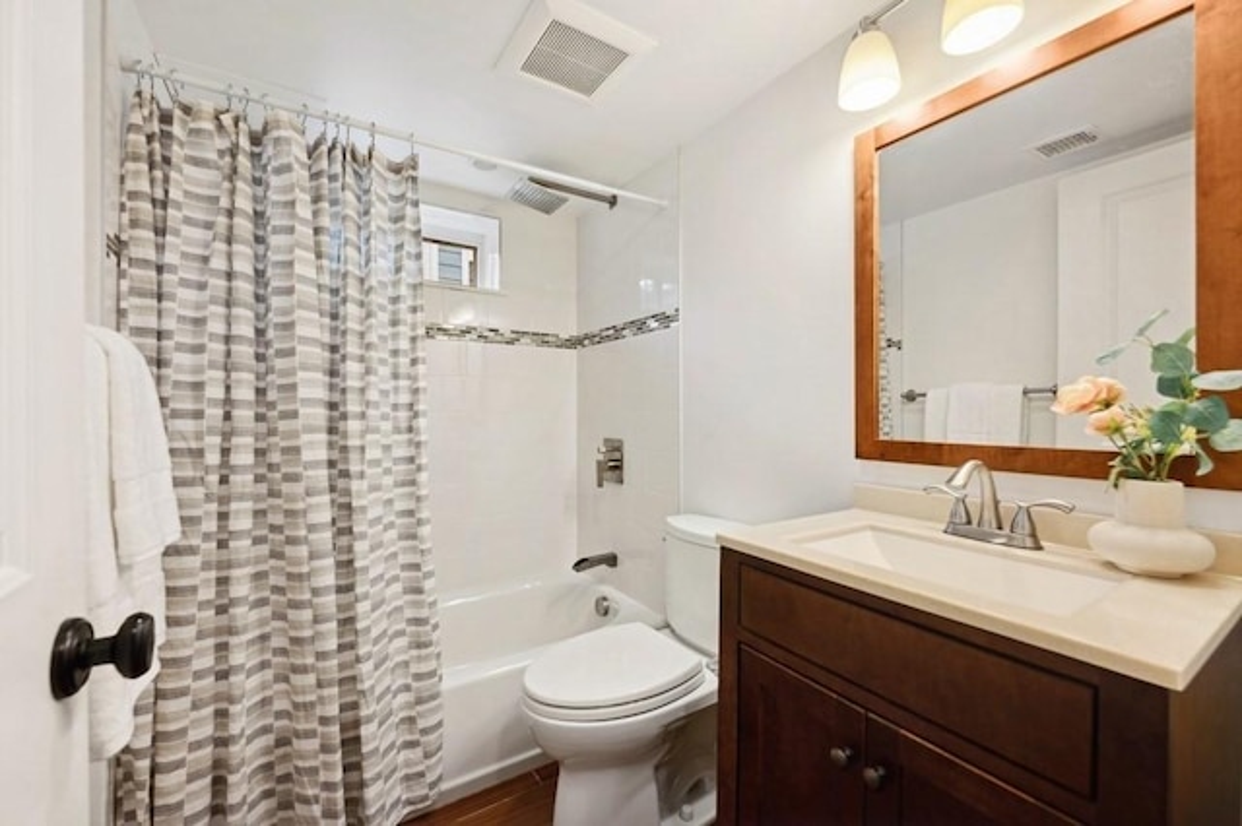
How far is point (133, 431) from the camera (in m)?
0.812
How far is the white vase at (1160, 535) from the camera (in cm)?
78.3
